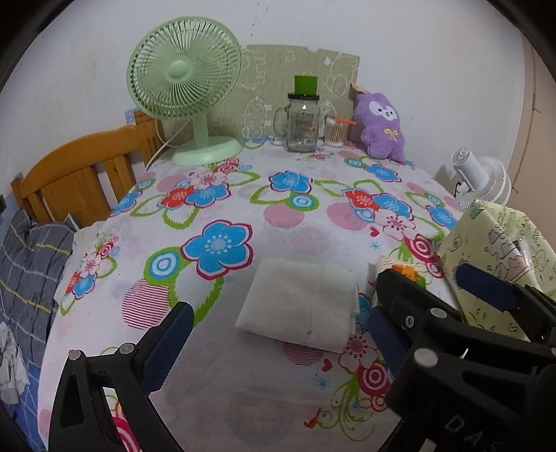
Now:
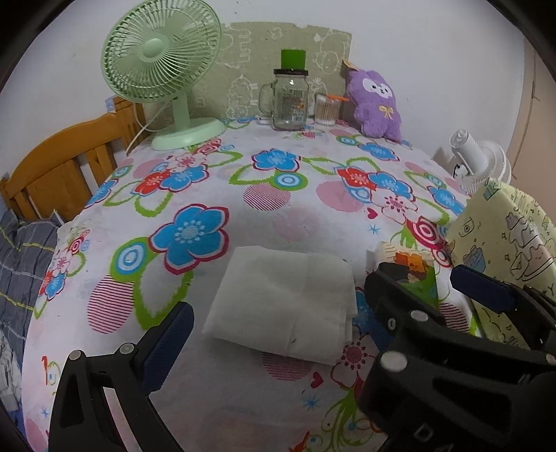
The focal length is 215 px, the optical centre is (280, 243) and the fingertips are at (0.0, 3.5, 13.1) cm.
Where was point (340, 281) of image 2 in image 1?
[346, 287]
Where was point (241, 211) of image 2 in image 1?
[262, 228]
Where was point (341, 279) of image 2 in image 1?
[347, 285]
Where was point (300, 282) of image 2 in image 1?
[314, 287]
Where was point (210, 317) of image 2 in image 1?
[241, 314]
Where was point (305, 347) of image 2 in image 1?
[318, 338]
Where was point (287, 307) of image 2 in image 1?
[304, 307]
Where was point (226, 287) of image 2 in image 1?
[254, 291]
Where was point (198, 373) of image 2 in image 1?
[229, 360]
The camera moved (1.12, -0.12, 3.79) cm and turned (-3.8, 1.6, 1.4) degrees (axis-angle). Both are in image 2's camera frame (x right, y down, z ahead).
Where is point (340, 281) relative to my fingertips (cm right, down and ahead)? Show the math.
In image 1: (346, 287)
Lens distortion: too large to triangulate
Depth ≈ 12.8 cm
Right of the camera ≈ 3.7 cm
Down from the camera ≈ 2.4 cm
From the fingertips = (right, down, depth) - fingertips = (3.7, 2.4, 12.8) - (0.0, 3.5, 13.1) = (3.7, -1.1, -0.3) cm
Would the fingertips close on that exact spot? maybe
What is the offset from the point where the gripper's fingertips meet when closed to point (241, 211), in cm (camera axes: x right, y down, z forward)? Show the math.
In image 1: (262, 228)
Lens distortion: too large to triangulate
Depth ≈ 21.9 cm
Right of the camera = (x - centre x) * depth / focal length = (241 - 280) * 21.9 / 215 = -4.0 cm
Down from the camera = (y - centre y) * depth / focal length = (211 - 243) * 21.9 / 215 = -3.3 cm
From the fingertips = (right, down, depth) - fingertips = (-4.0, -3.3, 21.9) - (0.0, 3.5, 13.1) = (-4.0, -6.8, 8.8) cm
Would the fingertips close on that exact spot? no
